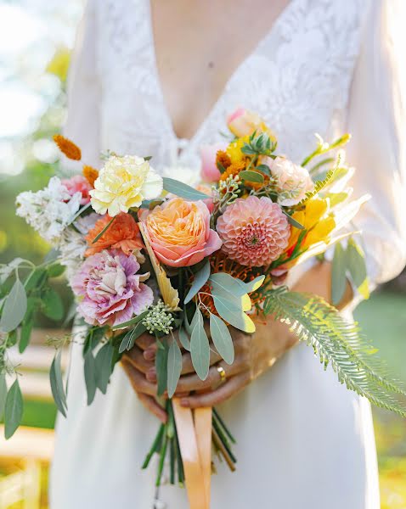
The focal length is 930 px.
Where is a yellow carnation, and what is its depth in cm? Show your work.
Pixel: (124, 185)
Endpoints: (91, 201), (154, 170)
Span in pixels = √((154 - 91)² + (201 - 170)²) = 70 px
Actual span ≈ 5.9 cm
Distance = focal length · actual span / span in pixels = 930 · 5.9 / 70 = 78.4 cm
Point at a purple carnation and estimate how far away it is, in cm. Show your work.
Pixel: (111, 288)
Endpoints: (74, 277), (152, 301)
Span in pixels = √((152 - 74)² + (301 - 277)²) = 82 px
Actual span ≈ 7.0 cm
Distance = focal length · actual span / span in pixels = 930 · 7.0 / 82 = 79.4 cm
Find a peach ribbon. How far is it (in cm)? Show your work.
Pixel: (195, 451)
Endpoints: (177, 398), (201, 508)
Span in pixels = √((201 - 177)² + (508 - 398)²) = 113 px
Actual span ≈ 10.3 cm
Distance = focal length · actual span / span in pixels = 930 · 10.3 / 113 = 84.8 cm
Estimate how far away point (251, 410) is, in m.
0.94
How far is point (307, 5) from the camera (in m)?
1.01
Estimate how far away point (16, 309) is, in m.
0.83
